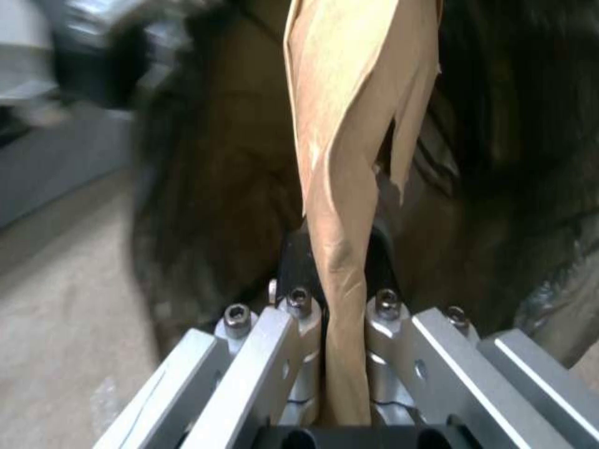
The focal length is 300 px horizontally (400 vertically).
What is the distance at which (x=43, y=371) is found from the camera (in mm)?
588

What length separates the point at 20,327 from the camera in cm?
64.3

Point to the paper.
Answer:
[349,155]

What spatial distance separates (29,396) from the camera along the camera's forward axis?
57.4 centimetres

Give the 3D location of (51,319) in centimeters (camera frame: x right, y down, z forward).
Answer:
(-52.3, 15.3, 63.5)

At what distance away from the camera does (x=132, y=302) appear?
2.004 feet

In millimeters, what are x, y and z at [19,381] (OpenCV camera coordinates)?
(-548, 234, 591)

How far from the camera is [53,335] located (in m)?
0.62

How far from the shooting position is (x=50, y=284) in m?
0.67

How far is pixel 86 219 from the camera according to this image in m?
0.73

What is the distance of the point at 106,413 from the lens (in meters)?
0.53
